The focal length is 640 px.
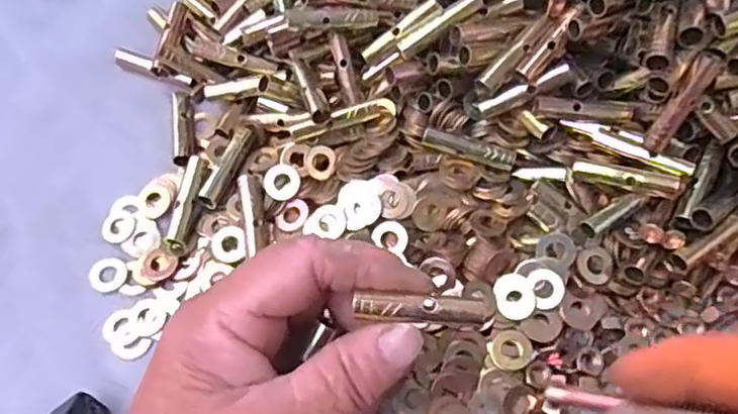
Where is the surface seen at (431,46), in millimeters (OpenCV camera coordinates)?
(29, -75, 299)

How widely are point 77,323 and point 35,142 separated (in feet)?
0.321

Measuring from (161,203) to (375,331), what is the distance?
0.482ft

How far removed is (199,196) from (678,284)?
0.219 metres

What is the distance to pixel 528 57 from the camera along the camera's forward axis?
286 mm

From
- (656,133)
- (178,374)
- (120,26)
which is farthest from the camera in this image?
(120,26)

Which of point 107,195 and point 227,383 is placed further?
point 107,195

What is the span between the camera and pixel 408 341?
0.208m

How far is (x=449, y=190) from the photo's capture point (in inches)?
11.56

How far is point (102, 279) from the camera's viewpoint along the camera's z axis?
0.946ft

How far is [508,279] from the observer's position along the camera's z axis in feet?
0.909

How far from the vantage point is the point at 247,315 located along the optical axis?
197mm

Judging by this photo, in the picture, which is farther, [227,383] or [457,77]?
[457,77]

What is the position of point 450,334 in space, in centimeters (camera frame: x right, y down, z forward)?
(3.5, 5.5, 27.3)

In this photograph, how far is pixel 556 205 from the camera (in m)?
0.283

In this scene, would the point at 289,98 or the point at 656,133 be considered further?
the point at 289,98

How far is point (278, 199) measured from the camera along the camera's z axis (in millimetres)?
300

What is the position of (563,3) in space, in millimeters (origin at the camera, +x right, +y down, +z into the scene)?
(88, -92, 287)

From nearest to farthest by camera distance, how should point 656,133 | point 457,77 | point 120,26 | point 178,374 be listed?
point 178,374 < point 656,133 < point 457,77 < point 120,26

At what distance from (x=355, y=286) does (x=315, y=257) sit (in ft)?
0.054

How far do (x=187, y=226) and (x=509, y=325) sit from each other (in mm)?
151

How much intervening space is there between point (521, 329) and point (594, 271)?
4.1 centimetres

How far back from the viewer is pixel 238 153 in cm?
30.8
